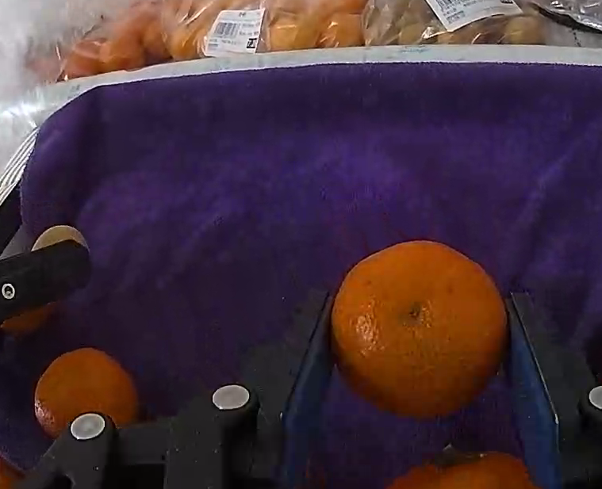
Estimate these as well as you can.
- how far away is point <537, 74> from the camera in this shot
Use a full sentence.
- The distance between the lens and point <537, 74> is 18.2 centimetres.
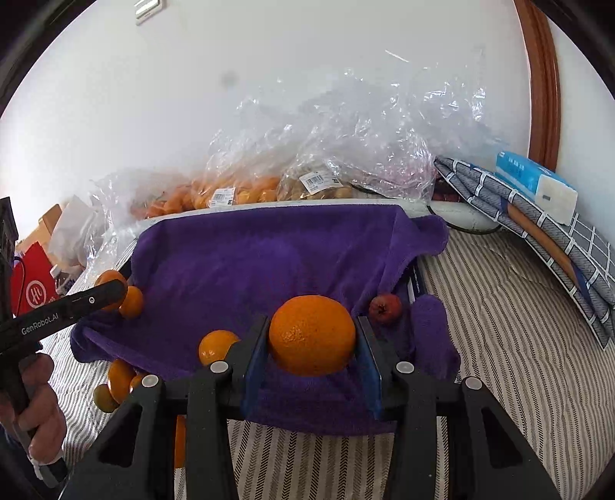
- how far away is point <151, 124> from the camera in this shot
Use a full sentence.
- The distance between the lens and point <151, 124> is 36.0 centimetres.
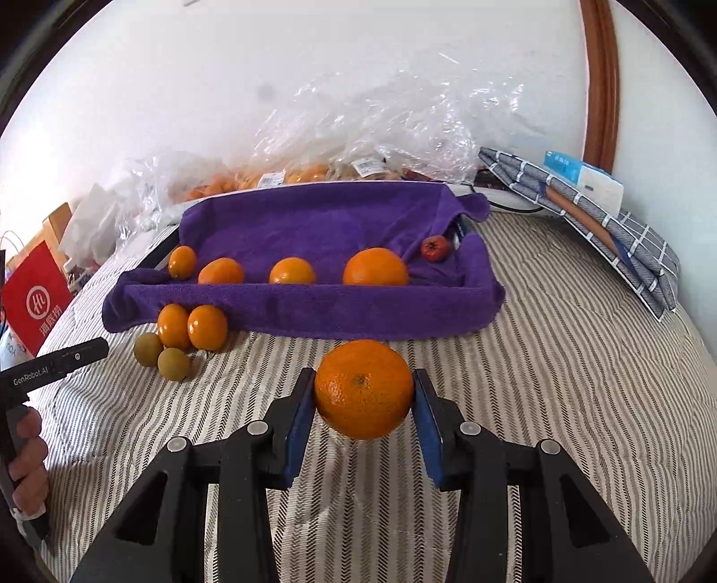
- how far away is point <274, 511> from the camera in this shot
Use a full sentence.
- The distance between the lens and point <274, 511> is 10.1 centimetres.
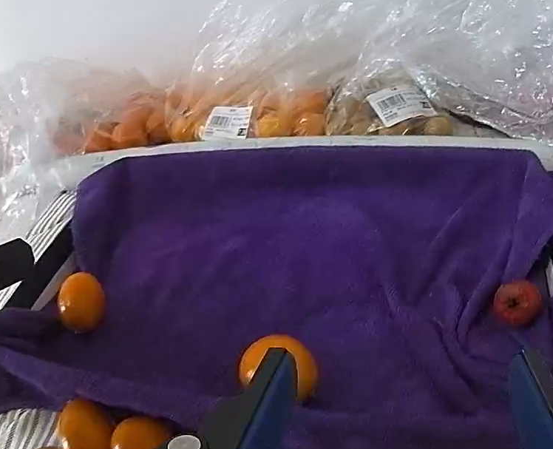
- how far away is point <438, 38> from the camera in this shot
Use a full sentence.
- The distance between the lens and point <438, 38> is 35.0 centimetres.
